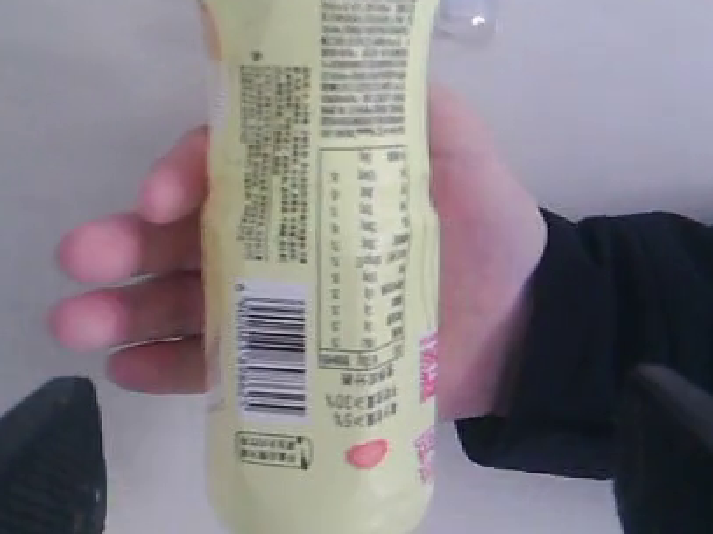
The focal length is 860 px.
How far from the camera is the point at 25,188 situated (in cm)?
31.4

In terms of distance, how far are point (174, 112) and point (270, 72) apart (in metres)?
0.155

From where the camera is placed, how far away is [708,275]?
0.266 metres

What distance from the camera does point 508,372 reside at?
0.254m

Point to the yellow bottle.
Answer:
(319, 247)

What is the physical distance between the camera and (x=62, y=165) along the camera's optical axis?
0.315 m

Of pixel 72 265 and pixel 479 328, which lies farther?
pixel 479 328

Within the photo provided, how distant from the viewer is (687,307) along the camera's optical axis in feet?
0.841

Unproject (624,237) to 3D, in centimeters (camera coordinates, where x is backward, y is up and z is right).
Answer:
(-27.0, 0.9, 8.3)

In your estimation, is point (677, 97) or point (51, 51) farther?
point (677, 97)

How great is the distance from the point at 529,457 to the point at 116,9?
8.31 inches

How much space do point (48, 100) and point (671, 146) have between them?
247 mm

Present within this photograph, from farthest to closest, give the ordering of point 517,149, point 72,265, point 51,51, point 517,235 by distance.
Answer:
1. point 517,149
2. point 51,51
3. point 517,235
4. point 72,265

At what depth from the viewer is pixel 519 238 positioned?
24.3cm

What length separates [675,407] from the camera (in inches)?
4.15

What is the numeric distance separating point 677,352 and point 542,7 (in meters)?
0.155

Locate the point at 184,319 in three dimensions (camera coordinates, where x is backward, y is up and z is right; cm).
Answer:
(-23.1, -1.4, -4.6)

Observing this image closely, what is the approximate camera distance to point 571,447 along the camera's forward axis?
0.254 metres
